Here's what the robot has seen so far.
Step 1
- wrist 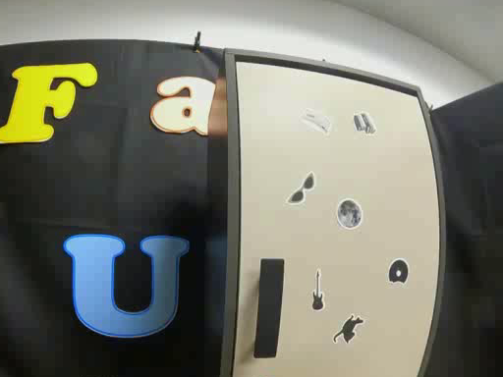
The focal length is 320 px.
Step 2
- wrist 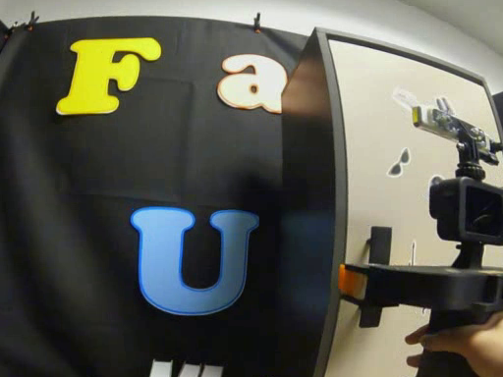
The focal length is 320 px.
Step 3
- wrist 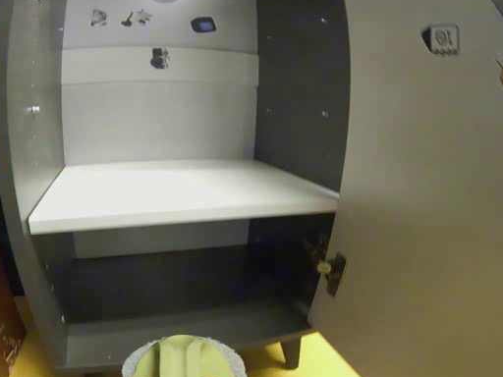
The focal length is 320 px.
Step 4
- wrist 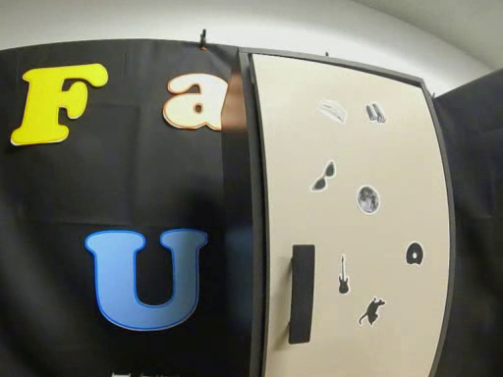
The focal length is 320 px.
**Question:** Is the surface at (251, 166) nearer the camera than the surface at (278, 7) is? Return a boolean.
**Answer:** True

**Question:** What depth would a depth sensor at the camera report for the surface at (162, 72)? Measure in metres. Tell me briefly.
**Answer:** 0.932 metres from the camera.

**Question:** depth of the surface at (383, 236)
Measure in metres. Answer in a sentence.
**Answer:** That's 0.471 metres.

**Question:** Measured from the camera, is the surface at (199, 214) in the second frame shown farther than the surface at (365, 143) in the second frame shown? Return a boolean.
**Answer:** True

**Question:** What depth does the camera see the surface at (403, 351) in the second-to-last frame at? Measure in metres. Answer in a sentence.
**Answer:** It's 0.249 metres away.

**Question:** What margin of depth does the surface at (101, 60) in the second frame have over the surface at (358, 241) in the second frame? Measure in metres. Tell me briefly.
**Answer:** 0.390 metres.

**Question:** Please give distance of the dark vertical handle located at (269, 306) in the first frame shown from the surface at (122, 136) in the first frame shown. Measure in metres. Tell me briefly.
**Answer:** roughly 0.683 metres

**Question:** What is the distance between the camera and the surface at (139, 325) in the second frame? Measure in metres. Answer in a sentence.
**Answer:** It's roughly 0.678 metres from the lens.

